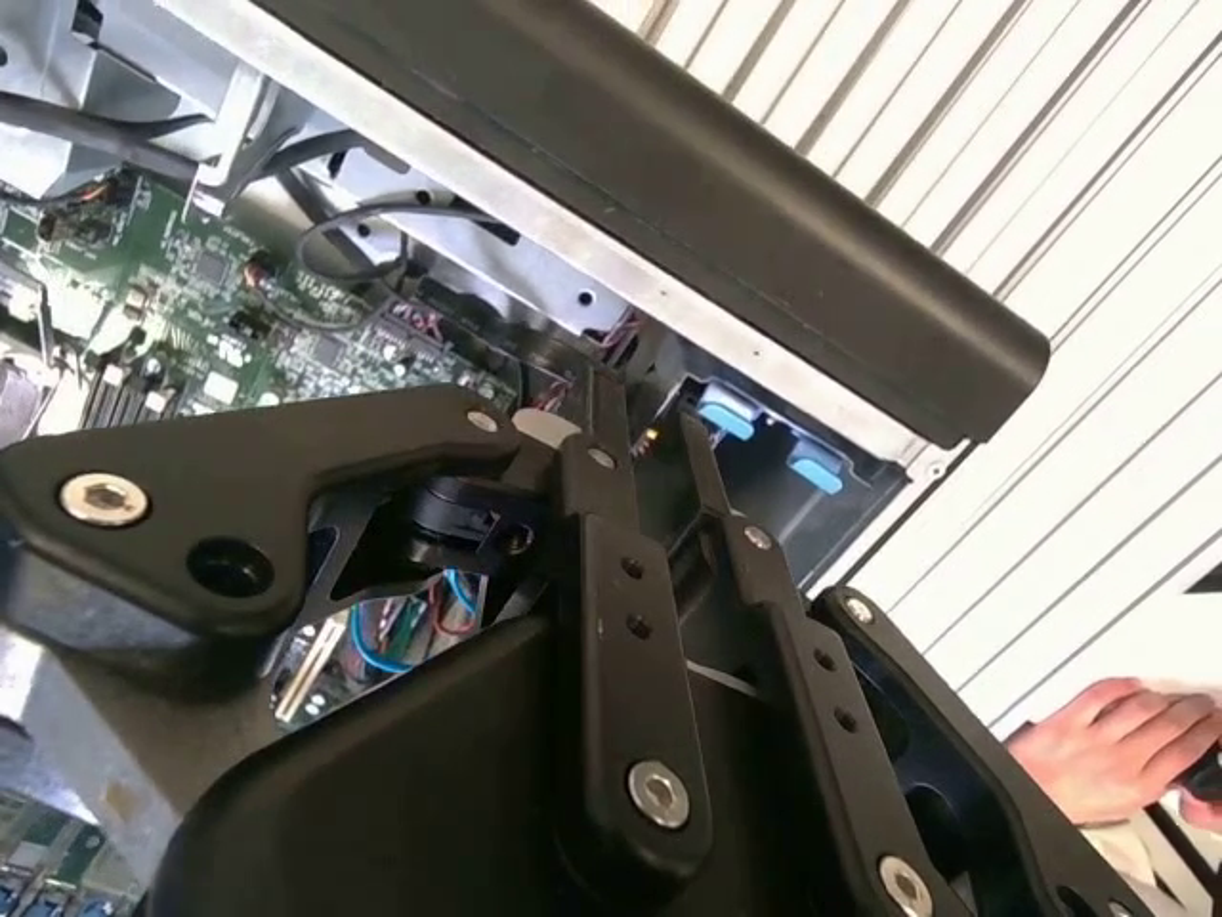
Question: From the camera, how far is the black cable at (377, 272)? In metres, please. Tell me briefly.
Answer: Around 0.33 m.

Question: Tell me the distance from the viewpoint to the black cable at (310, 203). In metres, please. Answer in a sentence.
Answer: It's roughly 0.33 m from the lens.

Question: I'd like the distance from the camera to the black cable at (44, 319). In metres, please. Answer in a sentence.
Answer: I'd say 0.34 m.

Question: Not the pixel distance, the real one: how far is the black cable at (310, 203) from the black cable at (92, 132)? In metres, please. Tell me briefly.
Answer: Roughly 0.13 m in a straight line.

